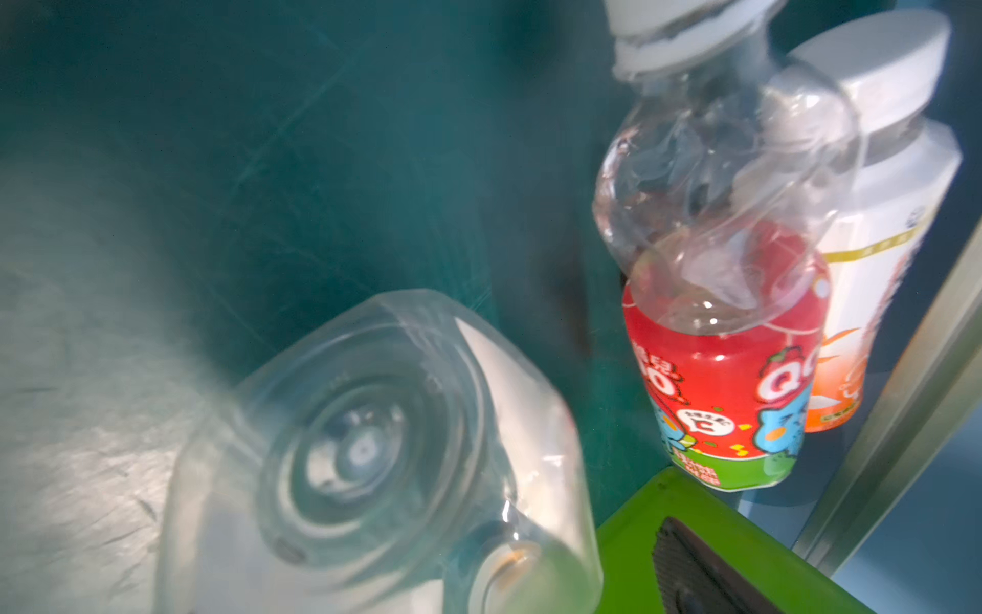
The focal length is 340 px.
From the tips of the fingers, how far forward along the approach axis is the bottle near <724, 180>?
Roughly 32 mm.

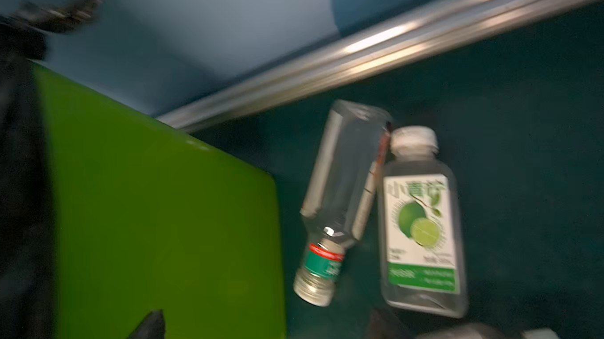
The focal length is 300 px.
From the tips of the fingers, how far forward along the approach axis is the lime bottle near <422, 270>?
Roughly 129 mm.

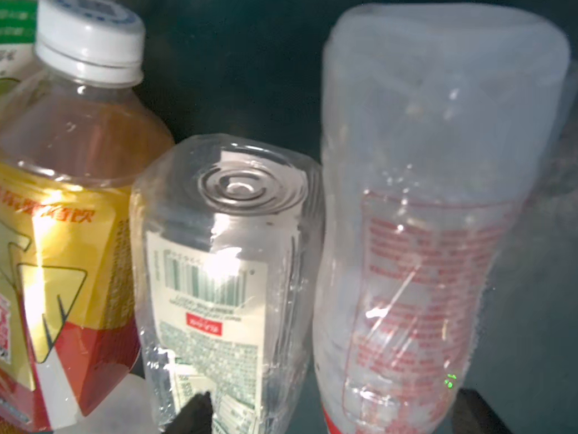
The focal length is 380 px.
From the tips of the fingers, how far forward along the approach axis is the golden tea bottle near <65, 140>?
Roughly 57 mm.

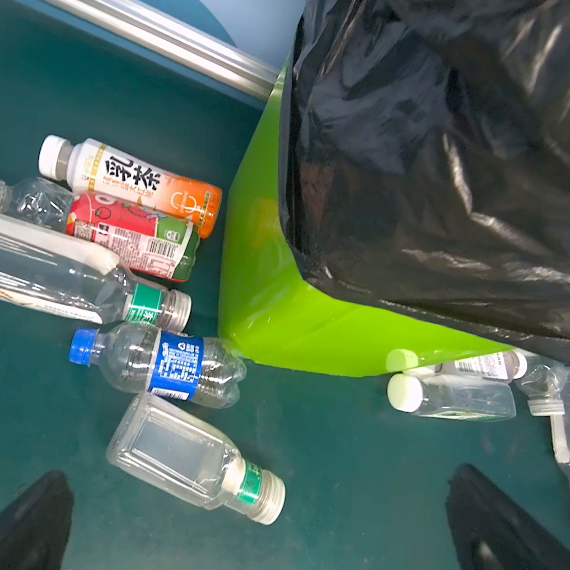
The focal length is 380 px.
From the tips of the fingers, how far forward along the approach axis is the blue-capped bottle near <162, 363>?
Roughly 197 mm.

